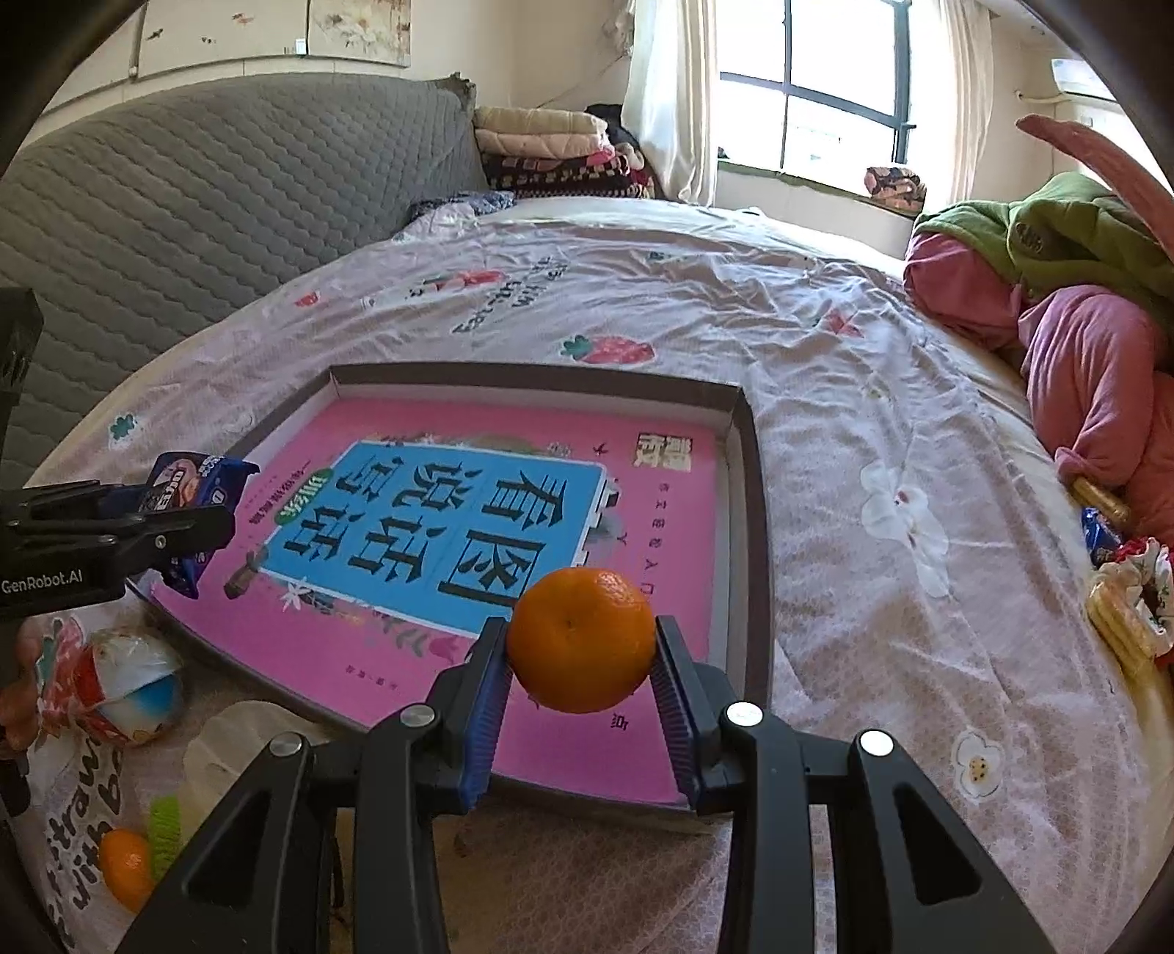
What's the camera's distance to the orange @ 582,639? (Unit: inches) In this image, the depth of the orange @ 582,639 is roughly 3.9 inches.
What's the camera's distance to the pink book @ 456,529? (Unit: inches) In this image, the depth of the pink book @ 456,529 is roughly 8.1 inches.
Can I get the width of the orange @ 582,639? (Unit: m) From the image, the width of the orange @ 582,639 is estimated at 0.035 metres.
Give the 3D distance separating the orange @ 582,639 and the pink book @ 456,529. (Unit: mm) The distance separating the orange @ 582,639 and the pink book @ 456,529 is roughly 125 millimetres.
